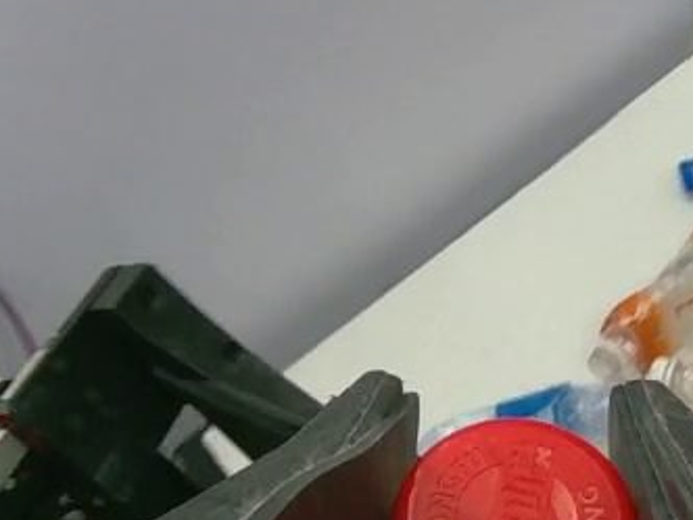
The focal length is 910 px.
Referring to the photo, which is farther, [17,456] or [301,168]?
[301,168]

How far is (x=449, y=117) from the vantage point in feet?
2.887

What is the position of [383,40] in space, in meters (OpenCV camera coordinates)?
(0.035, -0.191, 0.803)

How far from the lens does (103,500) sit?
29.5 centimetres

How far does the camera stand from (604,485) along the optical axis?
106 mm

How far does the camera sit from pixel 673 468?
0.094 meters

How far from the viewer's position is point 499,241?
0.882 meters

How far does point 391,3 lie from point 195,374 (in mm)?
556

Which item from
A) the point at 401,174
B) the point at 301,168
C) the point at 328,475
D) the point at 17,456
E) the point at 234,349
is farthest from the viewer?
the point at 401,174

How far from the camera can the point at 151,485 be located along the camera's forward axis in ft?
1.002

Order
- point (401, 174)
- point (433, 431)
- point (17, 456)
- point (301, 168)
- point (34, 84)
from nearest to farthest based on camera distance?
point (17, 456)
point (34, 84)
point (433, 431)
point (301, 168)
point (401, 174)

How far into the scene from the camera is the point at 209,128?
76.0cm

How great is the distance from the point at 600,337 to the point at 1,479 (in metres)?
0.527

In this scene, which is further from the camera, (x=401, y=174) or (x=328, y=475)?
(x=401, y=174)

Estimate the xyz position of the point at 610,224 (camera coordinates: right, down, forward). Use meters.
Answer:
(0.253, -0.034, 0.841)

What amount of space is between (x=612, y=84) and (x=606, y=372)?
1.348ft

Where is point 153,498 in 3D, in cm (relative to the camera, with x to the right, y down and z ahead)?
(-6.0, 7.6, 30.6)

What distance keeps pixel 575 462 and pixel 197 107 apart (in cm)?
66.7

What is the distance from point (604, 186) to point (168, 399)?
658 millimetres

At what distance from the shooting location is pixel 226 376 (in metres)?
0.304

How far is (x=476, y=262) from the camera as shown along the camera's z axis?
87.5 cm

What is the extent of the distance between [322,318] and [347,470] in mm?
816

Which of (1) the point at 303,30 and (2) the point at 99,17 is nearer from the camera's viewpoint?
(2) the point at 99,17
